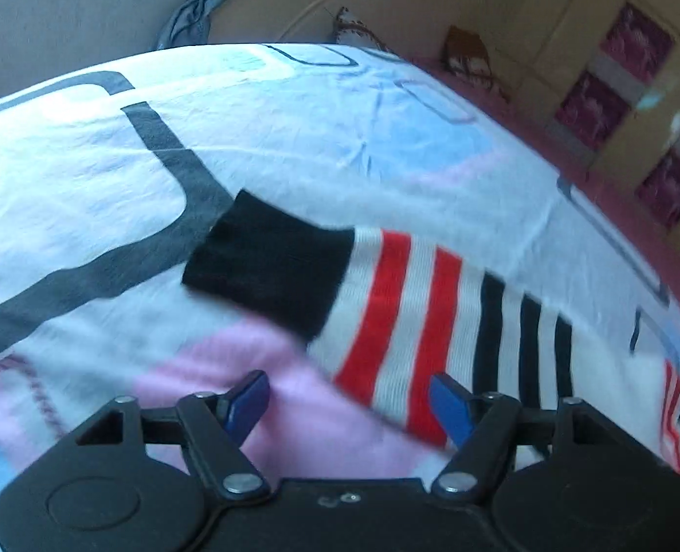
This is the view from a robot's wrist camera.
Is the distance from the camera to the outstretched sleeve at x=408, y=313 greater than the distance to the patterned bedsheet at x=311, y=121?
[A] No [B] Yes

A

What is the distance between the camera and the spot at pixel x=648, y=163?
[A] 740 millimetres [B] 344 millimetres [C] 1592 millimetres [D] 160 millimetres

C

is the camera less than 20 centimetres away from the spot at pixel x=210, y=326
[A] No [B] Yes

B

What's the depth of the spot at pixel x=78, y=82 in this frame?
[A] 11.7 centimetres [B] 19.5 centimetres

B

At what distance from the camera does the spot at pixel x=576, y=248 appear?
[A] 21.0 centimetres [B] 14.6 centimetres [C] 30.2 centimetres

C

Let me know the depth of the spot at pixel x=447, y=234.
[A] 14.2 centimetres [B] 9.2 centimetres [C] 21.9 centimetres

C

